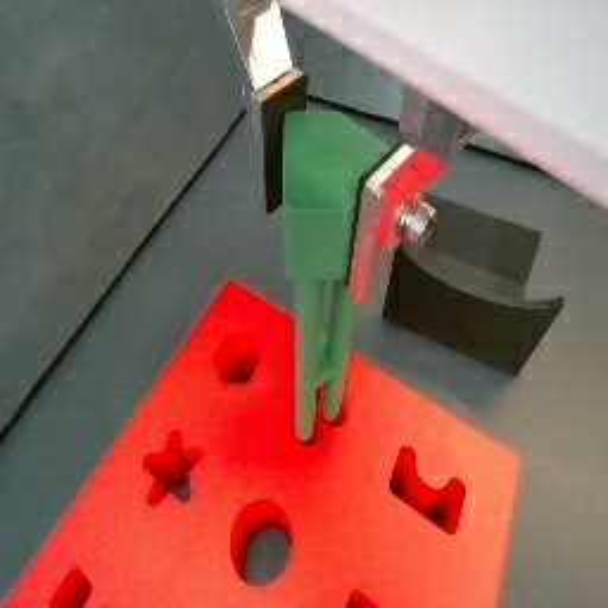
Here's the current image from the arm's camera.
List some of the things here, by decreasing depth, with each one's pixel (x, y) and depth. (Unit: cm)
- black curved block: [464, 293], 28.4 cm
- red board with holes: [397, 502], 21.8 cm

